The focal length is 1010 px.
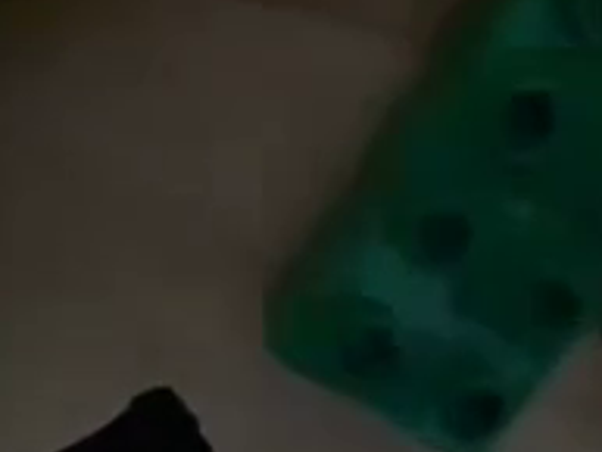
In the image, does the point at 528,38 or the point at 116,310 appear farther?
the point at 116,310

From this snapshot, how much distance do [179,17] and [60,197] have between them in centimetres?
2.8

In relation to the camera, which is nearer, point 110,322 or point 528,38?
point 528,38

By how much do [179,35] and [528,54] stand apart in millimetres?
44

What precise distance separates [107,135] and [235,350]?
34 millimetres

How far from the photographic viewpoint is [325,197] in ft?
0.446

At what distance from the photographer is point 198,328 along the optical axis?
0.457 feet

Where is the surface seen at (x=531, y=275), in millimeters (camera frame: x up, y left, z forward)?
(-6, -28, 119)

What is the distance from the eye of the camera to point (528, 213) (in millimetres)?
117

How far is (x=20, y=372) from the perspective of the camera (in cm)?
13.9

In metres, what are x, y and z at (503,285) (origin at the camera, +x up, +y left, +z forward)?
(-0.007, -0.024, 0.119)

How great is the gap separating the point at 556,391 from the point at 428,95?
0.168 ft

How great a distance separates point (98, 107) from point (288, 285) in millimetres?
34

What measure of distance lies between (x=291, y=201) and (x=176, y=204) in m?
0.015

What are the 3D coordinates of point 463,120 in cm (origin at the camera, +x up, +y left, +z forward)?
(1.2, -1.8, 11.4)

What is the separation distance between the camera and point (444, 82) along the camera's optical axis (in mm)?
120

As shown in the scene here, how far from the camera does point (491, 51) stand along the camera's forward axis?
0.113m

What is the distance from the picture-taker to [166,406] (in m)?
0.104

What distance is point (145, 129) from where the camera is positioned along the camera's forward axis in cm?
13.1

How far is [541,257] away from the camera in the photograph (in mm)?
118
